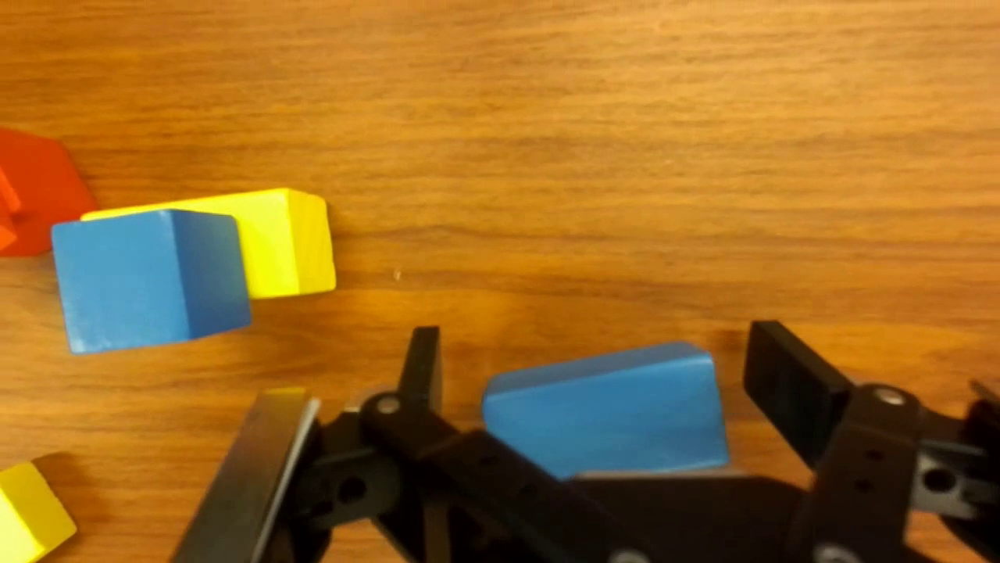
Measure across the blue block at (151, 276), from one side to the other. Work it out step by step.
True size: about 2.9 cm
Edges: (143, 213), (160, 344)
Apparent size = sqrt((160 - 143)^2 + (344 - 213)^2) = 132 px
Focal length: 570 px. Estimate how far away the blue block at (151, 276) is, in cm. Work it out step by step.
Distance from the camera = focal length * true size / apparent size = 570 * 2.9 / 132 = 12.5 cm
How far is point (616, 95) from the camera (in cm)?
17.7
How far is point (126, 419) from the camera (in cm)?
19.4
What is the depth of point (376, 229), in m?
0.184
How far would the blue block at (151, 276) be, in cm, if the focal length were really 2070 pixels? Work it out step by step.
Distance from the camera = focal length * true size / apparent size = 2070 * 2.9 / 132 = 45.5 cm
